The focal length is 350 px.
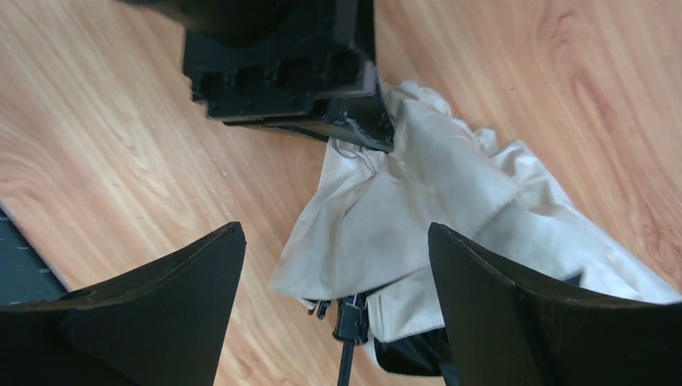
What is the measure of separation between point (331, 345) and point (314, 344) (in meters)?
0.012

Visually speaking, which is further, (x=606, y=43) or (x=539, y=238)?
(x=606, y=43)

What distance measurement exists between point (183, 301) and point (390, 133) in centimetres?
13.1

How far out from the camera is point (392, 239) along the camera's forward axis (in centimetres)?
17.5

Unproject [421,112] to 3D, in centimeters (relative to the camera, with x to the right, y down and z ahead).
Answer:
(4.4, -4.1, 18.1)

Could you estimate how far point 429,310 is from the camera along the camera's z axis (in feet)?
0.557

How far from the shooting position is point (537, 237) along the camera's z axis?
0.474 feet

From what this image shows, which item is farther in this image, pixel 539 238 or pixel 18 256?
pixel 18 256

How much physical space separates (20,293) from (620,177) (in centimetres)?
40.7

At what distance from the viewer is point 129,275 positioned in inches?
3.53

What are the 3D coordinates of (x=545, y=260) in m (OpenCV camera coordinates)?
(0.087, 0.029, 0.143)

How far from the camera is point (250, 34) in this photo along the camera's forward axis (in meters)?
0.107

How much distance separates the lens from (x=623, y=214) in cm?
25.4

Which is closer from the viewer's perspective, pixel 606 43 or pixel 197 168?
pixel 197 168

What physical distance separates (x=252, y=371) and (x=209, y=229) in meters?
0.101

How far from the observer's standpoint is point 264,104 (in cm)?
11.8

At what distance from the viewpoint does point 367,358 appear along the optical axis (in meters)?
0.242

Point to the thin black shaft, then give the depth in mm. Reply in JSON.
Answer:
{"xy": [347, 362], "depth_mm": 218}
